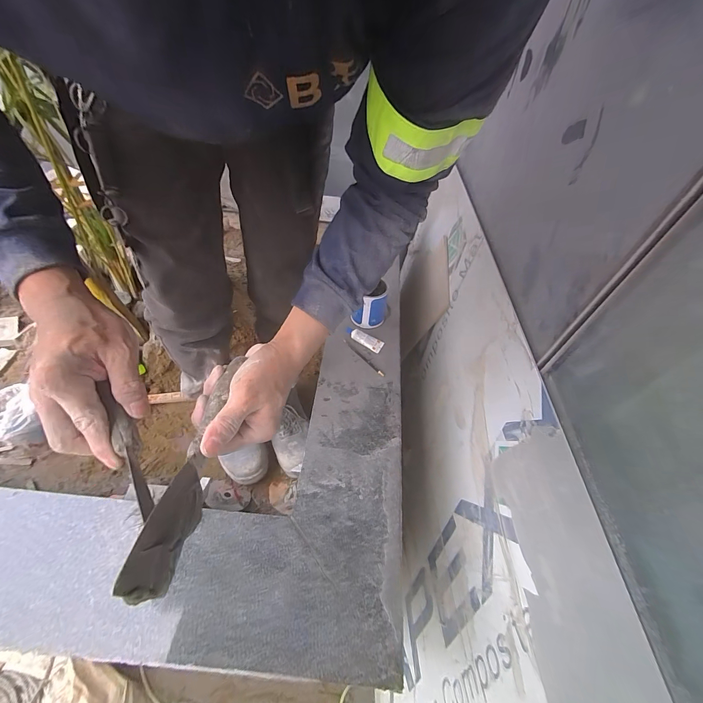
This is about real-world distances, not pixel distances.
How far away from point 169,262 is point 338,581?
1.881ft

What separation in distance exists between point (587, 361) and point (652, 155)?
0.911 ft

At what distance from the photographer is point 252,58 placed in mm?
193

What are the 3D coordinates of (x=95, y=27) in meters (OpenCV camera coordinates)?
(-0.125, -0.159, 0.153)

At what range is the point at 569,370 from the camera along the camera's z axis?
1.655ft

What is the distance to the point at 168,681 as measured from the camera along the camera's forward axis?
1142 millimetres

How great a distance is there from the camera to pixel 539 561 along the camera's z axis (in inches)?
19.33

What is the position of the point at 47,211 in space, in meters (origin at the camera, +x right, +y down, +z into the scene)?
(-0.275, -0.127, 0.283)

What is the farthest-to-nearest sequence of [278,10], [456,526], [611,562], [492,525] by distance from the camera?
1. [456,526]
2. [492,525]
3. [611,562]
4. [278,10]

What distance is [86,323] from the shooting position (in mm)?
258

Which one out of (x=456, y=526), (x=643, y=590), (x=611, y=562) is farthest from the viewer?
(x=456, y=526)

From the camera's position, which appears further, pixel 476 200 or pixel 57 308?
pixel 476 200

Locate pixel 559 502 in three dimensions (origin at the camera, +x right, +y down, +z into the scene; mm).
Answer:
(313, 228, 469)

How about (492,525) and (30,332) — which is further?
(30,332)

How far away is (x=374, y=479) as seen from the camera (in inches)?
25.92

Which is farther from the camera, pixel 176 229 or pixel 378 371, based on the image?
pixel 378 371

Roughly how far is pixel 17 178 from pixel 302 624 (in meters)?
0.67

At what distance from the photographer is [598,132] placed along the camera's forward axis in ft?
1.65

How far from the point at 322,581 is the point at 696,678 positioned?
1.508ft

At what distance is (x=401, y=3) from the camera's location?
167 millimetres

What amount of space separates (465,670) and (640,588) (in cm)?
49.0

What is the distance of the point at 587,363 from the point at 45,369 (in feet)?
2.06

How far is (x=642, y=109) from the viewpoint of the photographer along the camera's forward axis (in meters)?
0.43
